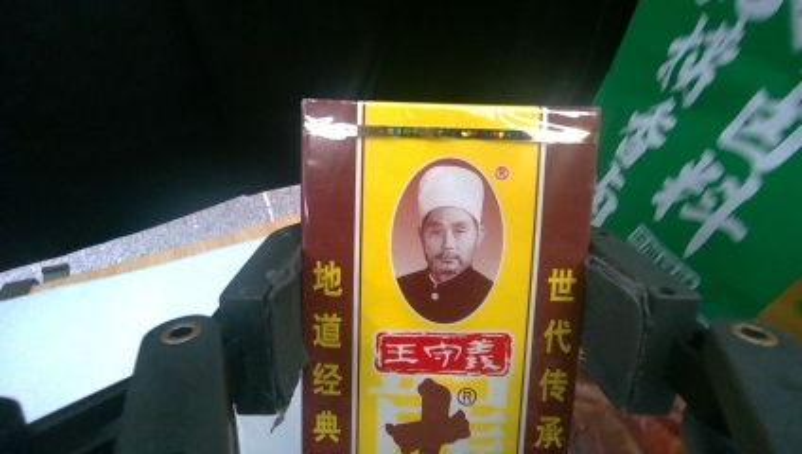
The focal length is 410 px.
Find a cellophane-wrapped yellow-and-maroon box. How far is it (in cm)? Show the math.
Location: (447, 188)
Edges: (304, 276), (582, 281)
Size in pixels = √((582 − 304)² + (281 − 276)²) = 278 px
Real size ≈ 5.7 cm
Depth = focal length × real size ÷ size in pixels = 410 × 5.7 ÷ 278 = 8.4 cm
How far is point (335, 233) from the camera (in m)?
0.083
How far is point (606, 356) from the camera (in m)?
0.078
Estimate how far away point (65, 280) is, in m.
0.310
